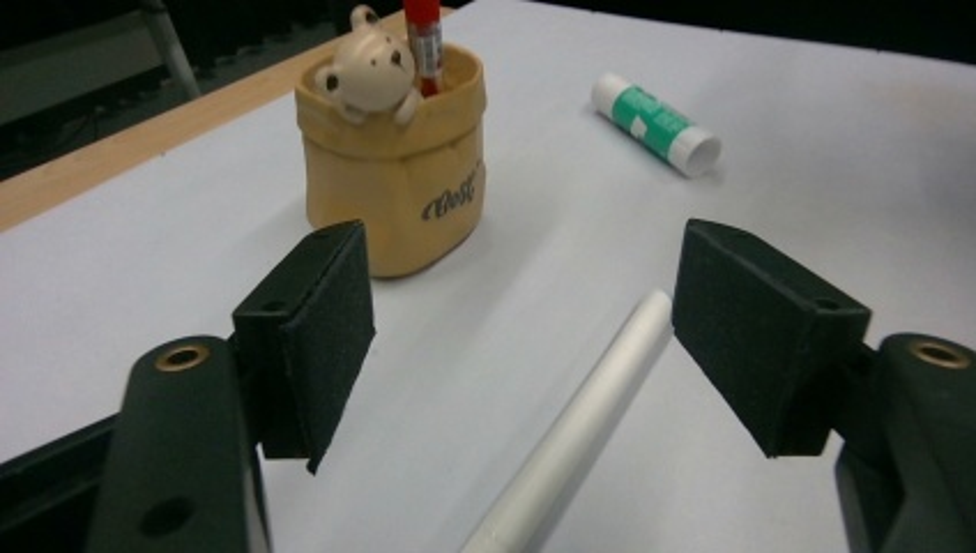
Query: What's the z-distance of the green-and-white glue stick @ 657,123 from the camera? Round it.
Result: 29 cm.
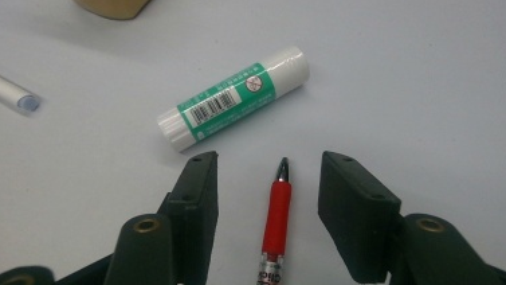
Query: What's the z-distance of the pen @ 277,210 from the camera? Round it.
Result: 15 cm.
